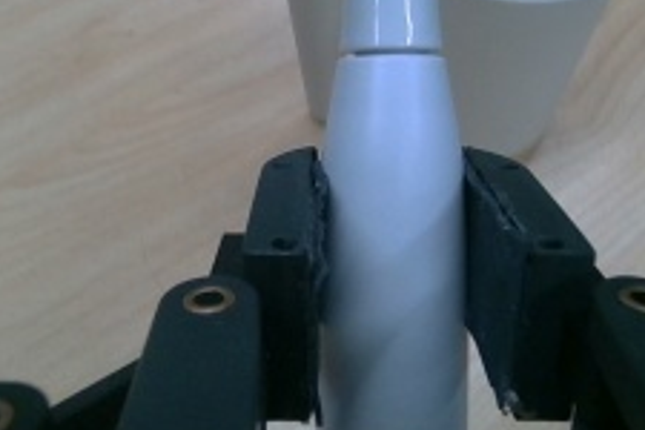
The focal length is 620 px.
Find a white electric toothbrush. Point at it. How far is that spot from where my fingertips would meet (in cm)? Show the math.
Where the fingertips would meet: at (380, 202), depth ≈ 11.2 cm
White electric toothbrush: at (394, 374), depth ≈ 9.1 cm
Ahead = object depth - fingertip depth = 9.1 - 11.2 = -2.1 cm
Right of the fingertips ≈ 0.0 cm
Down from the fingertips ≈ 2.4 cm
Straight-line distance = √(ahead² + right² + down²) = √((-2.1)² + 0.0² + 2.4²) = 3.2 cm
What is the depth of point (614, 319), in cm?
6.6
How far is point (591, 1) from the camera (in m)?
0.190
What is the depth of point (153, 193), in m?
0.266
